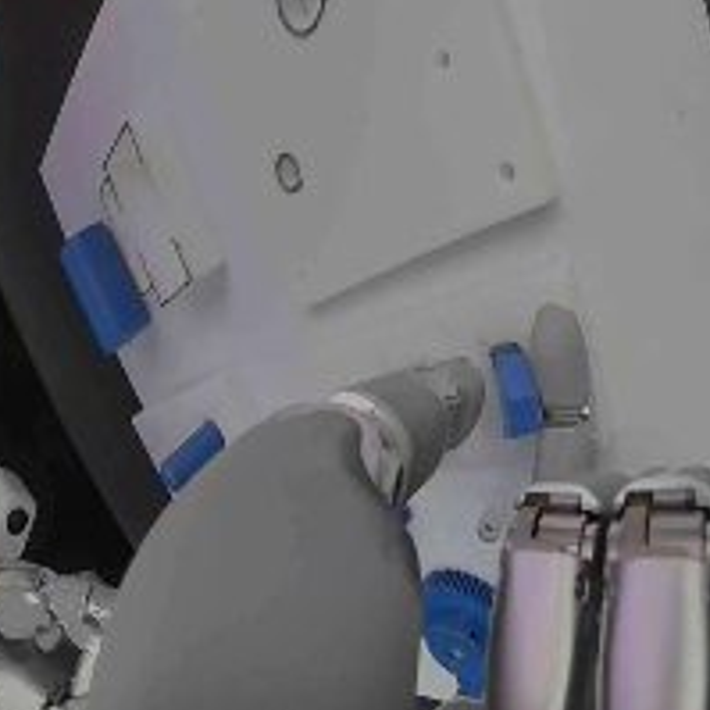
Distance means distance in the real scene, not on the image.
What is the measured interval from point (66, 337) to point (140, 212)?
0.833 ft

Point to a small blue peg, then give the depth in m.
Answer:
(519, 394), 0.135 m

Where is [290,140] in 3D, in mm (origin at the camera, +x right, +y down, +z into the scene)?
(-24, -61, 169)

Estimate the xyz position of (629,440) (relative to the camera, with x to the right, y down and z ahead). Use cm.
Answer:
(8.9, 2.1, 14.0)

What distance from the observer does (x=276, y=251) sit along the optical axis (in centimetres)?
19.5

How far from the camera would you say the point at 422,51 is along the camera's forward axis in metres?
0.129

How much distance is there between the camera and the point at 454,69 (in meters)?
0.126

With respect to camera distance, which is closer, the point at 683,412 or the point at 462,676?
the point at 683,412

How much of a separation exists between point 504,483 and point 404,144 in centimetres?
10.8

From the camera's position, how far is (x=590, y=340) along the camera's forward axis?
0.449 ft

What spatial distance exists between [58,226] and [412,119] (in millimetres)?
337

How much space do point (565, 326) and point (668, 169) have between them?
4.7 cm

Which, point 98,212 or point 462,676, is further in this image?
point 98,212

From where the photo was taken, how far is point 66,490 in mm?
986

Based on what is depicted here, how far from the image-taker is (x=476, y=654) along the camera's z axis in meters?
0.208

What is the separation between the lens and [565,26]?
11.0 centimetres

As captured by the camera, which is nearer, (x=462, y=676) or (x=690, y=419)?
(x=690, y=419)

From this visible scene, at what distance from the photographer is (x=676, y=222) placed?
4.30 inches
